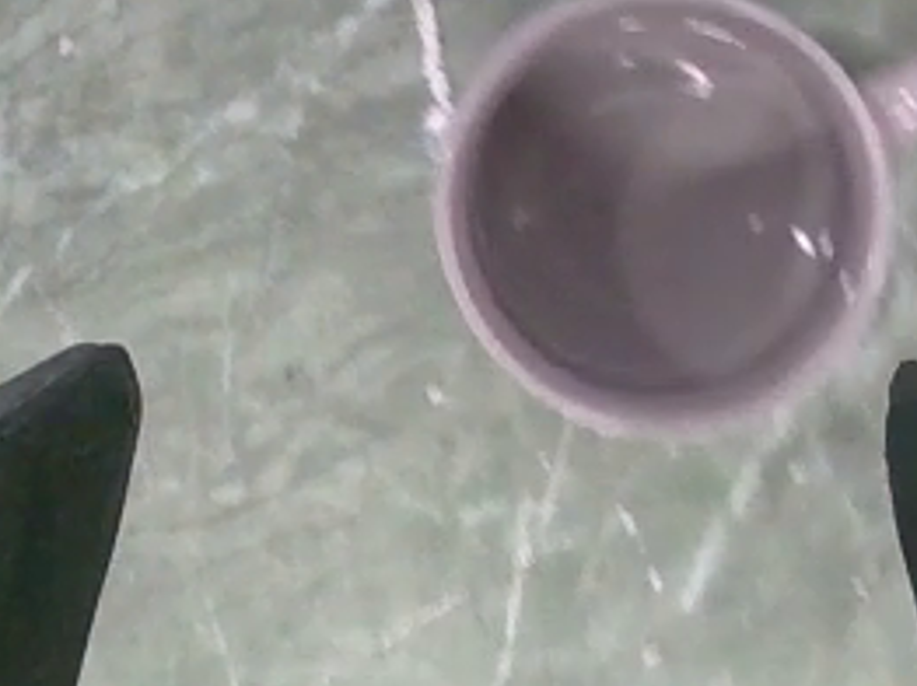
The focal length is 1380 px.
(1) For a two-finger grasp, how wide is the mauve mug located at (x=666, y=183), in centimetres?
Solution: About 9.0 cm, judging by the image.
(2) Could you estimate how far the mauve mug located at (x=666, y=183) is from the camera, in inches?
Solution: Somewhere near 14.0 in.
